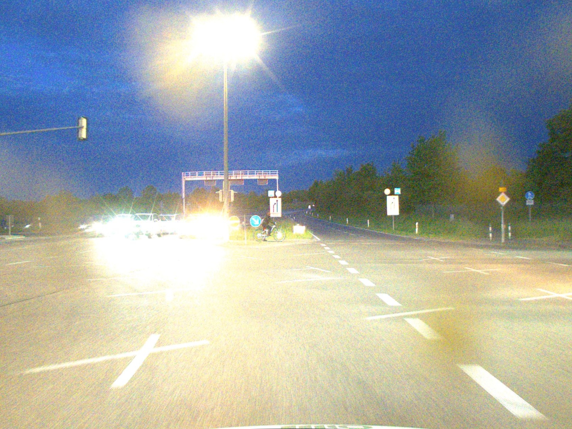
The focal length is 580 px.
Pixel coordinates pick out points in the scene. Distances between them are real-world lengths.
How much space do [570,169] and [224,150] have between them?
29836mm

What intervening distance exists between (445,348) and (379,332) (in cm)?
110

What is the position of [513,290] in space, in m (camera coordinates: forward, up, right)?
(12.54, -1.58, 4.98)

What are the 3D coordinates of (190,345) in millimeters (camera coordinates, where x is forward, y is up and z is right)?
(7053, -1514, -1161)

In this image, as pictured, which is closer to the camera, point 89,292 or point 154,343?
point 154,343

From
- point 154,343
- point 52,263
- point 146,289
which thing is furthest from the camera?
point 52,263

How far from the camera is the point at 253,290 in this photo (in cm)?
1217

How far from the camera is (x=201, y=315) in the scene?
30.1 ft

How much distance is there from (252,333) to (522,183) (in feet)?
154

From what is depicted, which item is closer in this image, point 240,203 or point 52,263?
point 52,263

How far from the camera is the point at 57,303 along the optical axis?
33.2ft

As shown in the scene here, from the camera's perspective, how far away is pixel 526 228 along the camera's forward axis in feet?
127

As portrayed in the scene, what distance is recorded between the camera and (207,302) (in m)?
10.4

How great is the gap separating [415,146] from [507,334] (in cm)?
5497

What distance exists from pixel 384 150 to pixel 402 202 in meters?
14.9

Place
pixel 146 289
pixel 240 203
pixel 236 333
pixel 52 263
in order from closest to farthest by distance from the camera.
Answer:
1. pixel 236 333
2. pixel 146 289
3. pixel 52 263
4. pixel 240 203

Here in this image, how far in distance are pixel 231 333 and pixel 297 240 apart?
28.4m

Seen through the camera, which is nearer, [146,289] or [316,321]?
[316,321]

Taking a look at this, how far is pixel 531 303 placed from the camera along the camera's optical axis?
1060cm

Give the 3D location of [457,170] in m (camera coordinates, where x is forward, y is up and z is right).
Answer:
(61.25, 4.44, 18.30)

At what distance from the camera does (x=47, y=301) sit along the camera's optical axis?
10424 millimetres

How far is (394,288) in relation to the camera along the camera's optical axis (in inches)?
498

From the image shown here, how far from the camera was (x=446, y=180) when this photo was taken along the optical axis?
192 ft
